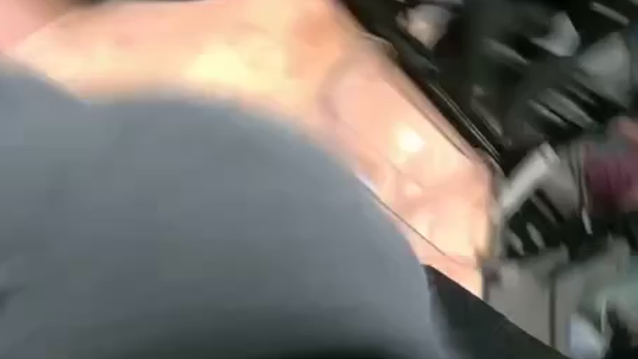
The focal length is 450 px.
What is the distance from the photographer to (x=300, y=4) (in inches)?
23.92

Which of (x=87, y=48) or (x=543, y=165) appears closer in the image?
(x=87, y=48)

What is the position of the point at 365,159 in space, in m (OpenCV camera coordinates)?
(0.059, -0.024, 0.568)

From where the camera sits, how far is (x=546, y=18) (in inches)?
11.30

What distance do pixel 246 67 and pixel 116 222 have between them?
463 mm

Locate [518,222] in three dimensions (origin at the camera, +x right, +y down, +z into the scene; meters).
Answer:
(0.400, 0.087, 0.866)

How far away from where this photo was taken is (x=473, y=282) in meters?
0.617

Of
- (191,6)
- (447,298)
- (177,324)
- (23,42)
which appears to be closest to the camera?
(177,324)

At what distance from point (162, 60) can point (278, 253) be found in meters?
0.420

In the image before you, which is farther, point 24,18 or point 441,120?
point 441,120

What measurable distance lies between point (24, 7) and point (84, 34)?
4.2 cm

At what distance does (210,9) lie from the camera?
500mm

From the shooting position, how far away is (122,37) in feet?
1.375

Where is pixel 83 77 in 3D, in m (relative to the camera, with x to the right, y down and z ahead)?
(-0.187, -0.081, 0.382)

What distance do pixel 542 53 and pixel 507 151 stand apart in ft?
1.728

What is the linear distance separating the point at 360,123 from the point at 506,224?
35.3 centimetres

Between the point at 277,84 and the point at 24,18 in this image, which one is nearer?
the point at 24,18

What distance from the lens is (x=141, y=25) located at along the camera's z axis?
0.437m

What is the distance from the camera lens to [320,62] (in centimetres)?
58.7

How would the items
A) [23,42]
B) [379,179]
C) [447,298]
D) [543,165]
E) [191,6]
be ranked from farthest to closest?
[543,165] > [379,179] > [191,6] > [23,42] > [447,298]

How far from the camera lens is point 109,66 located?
1.312 feet

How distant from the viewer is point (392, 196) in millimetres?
575
